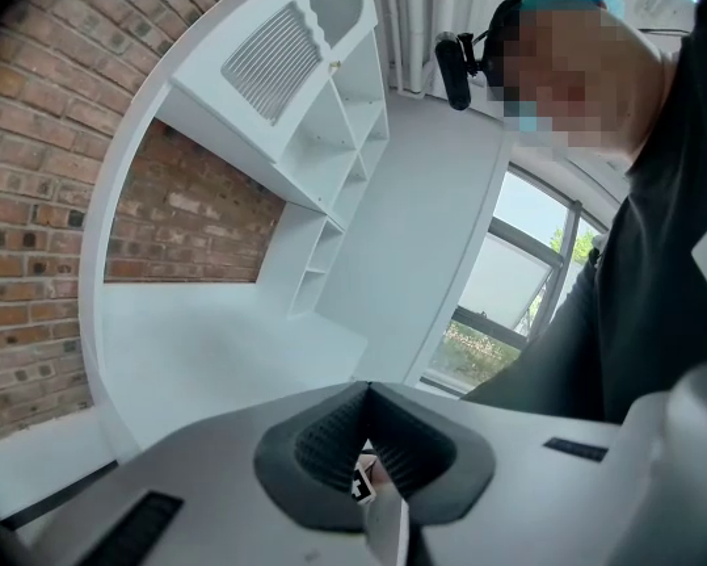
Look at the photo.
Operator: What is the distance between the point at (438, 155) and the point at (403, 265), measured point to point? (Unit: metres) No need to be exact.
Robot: 0.91
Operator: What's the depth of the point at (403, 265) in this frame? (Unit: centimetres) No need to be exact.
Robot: 134
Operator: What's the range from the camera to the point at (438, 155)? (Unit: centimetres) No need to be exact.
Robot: 128
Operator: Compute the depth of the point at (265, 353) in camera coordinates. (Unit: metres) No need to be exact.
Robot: 0.56
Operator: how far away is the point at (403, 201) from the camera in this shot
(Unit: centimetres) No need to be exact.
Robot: 134
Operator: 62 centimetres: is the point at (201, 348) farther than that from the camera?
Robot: no
